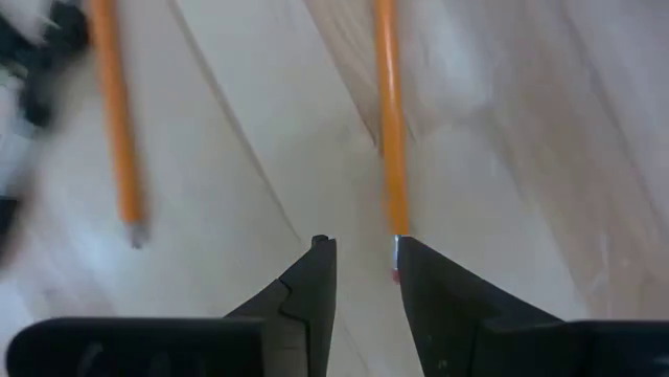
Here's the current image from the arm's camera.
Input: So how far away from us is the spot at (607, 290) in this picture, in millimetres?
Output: Approx. 125 mm
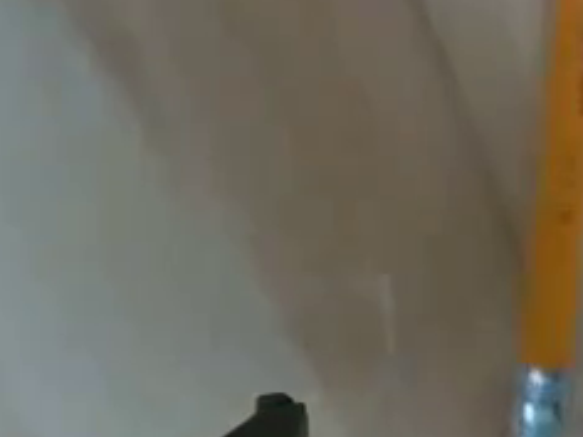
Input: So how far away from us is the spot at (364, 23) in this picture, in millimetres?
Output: Approx. 101 mm
